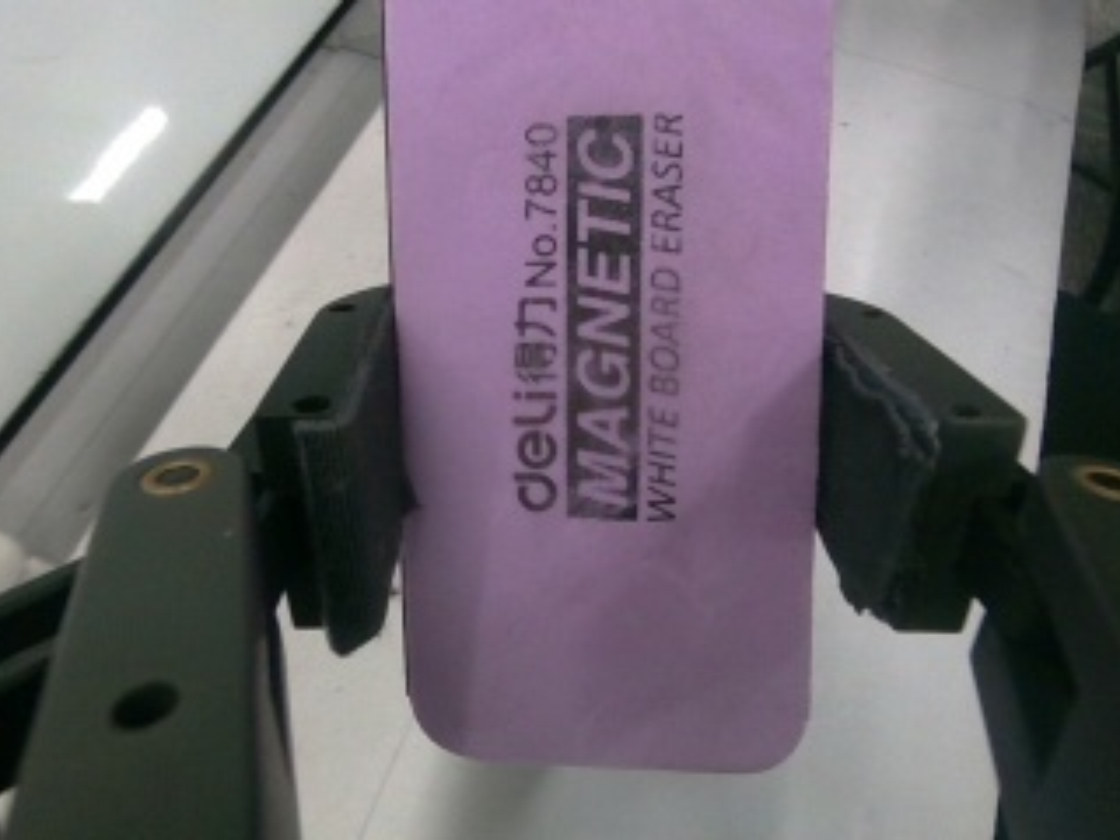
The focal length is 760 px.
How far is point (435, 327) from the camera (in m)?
0.095
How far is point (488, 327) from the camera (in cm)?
9.4
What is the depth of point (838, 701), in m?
0.150
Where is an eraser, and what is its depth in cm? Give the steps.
Location: (607, 124)
Edges: (404, 385), (817, 385)
Size in the image = 817 - 404 = 413 px
Physical size ~ 5.0 cm
Distance = focal length * physical size / size in the image = 760 * 5.0 / 413 = 9.2 cm
